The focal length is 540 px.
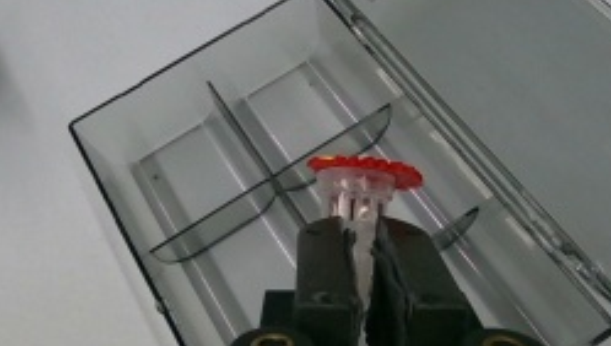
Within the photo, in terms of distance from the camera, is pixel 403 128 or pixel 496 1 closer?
pixel 403 128

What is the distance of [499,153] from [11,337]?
23.6 cm

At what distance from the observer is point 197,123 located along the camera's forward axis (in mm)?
270

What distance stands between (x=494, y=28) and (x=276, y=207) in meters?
0.142

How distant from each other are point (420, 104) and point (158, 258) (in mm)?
124

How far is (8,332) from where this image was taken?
0.235 m

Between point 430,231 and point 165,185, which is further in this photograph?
point 165,185

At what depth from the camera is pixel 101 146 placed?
0.242m

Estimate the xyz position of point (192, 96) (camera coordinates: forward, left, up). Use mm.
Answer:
(252, 52, 35)

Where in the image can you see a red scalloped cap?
[364, 175]

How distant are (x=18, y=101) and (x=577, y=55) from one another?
0.953 ft

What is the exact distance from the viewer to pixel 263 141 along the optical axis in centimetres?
26.2

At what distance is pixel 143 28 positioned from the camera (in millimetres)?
307

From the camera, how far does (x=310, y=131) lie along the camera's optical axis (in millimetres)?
260

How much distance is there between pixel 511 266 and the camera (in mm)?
215

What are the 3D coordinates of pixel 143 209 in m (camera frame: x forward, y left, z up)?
(0.254, 0.077, -0.018)

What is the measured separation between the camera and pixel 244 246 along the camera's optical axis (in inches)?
9.34

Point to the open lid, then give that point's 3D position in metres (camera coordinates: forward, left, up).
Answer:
(570,99), at (0.250, -0.122, 0.034)

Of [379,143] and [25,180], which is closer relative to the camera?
[379,143]
